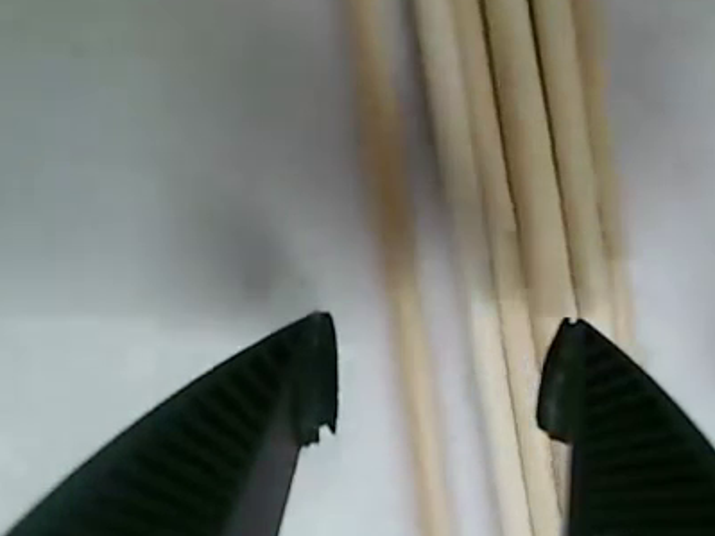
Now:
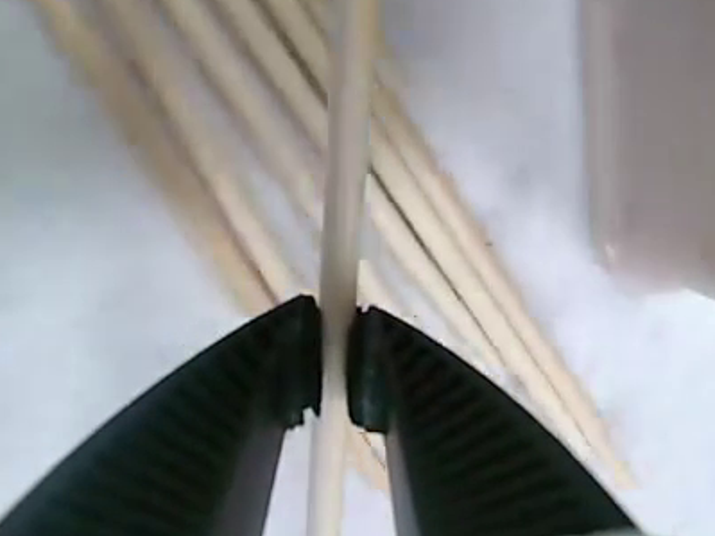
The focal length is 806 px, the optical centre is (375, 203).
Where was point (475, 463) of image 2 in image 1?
on the gripper
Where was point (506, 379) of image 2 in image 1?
hidden
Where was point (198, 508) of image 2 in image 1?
on the gripper
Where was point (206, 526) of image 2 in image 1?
on the gripper
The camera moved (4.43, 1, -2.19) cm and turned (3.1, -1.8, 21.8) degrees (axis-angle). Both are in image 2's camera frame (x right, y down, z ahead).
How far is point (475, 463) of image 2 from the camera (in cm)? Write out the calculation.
In image 1: it moves with the camera, so can't triangulate
Estimated depth ≈ 9.4 cm
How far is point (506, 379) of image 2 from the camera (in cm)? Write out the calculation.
In image 1: hidden, so can't triangulate
Estimated depth ≈ 18.5 cm
